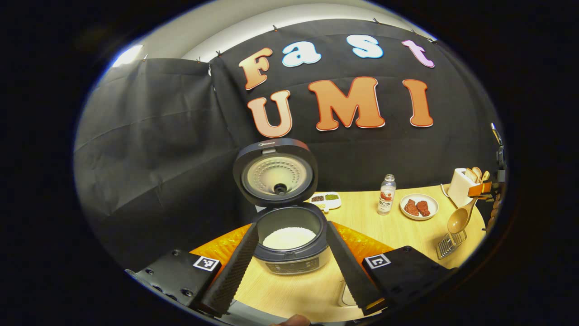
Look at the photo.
Q: Does the camera see the spot at pixel (394, 215) at a greater distance than the spot at pixel (237, 118)?
A: No
Q: How much farther away does the spot at pixel (353, 198) sit than the spot at pixel (396, 236), in metres? Round it.
A: 0.33 m
Q: How far away from the viewer does the spot at pixel (311, 124) sit, in metres? Round it.
A: 0.75 m
Q: How far off is the spot at pixel (286, 111) from whoever took this picture, in metres? Round it.
A: 0.79 m
